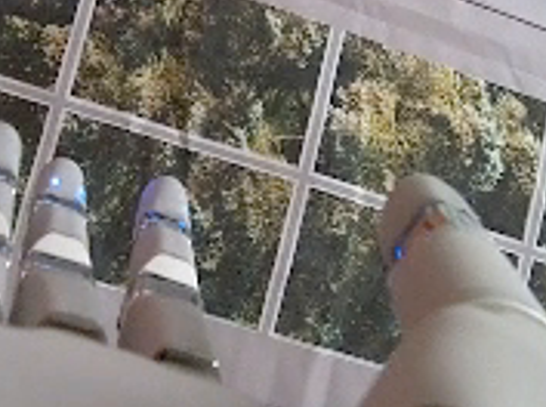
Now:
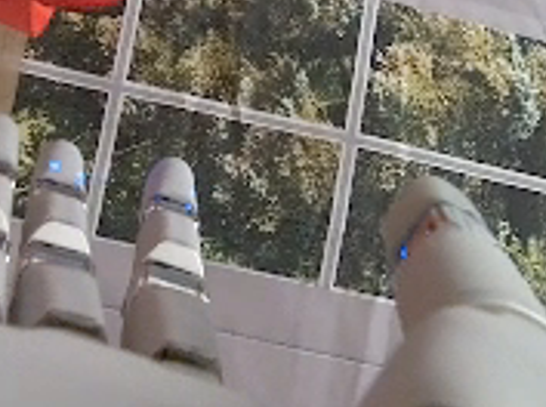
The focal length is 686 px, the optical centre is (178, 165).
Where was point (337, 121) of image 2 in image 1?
[291, 158]
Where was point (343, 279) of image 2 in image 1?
[284, 325]
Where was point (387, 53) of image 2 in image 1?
[348, 90]
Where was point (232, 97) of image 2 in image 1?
[182, 122]
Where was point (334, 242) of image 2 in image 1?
[277, 285]
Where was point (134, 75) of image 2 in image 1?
[78, 90]
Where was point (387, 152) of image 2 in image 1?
[341, 195]
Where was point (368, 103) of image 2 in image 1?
[325, 141]
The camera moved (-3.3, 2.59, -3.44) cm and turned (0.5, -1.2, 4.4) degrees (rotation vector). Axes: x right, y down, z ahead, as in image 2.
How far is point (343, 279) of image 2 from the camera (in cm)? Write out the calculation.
In image 1: (284, 325)
Lens distortion: small, but non-square pixels can throw off triangulation
Depth by eye ≈ 56.2 cm
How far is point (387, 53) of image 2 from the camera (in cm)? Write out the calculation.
In image 1: (348, 90)
Lens distortion: small, but non-square pixels can throw off triangulation
Depth by eye ≈ 58.3 cm
